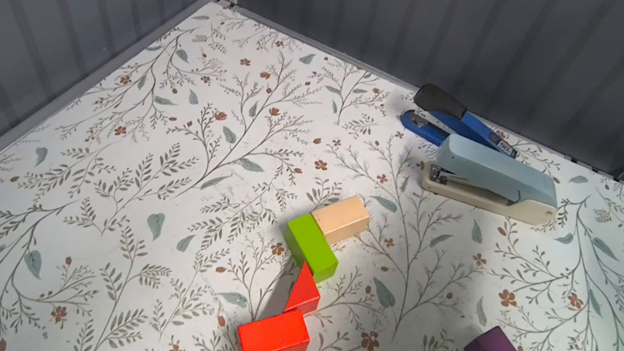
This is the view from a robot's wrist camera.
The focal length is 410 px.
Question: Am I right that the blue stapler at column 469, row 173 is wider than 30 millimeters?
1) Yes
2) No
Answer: 1

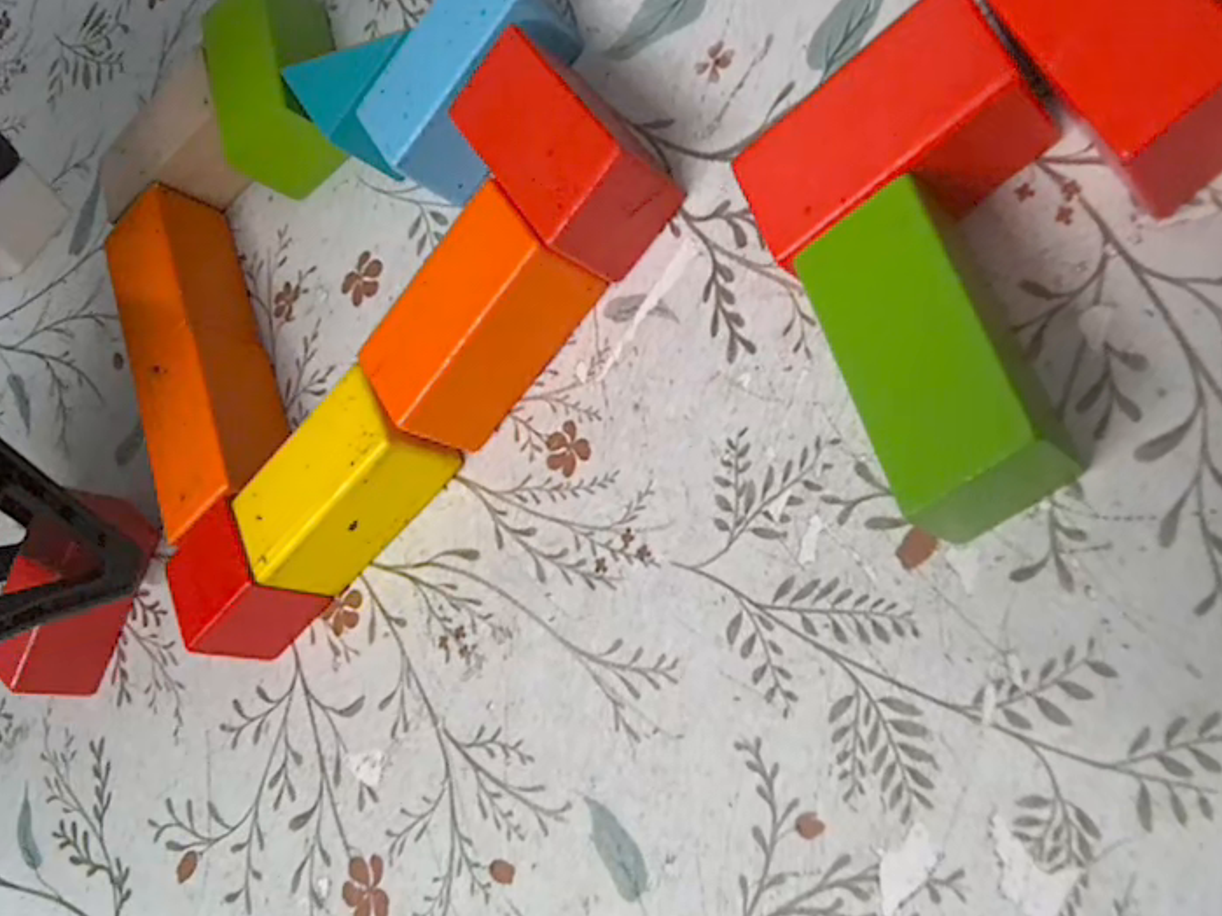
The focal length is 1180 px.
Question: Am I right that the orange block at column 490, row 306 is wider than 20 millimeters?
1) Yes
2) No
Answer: 1

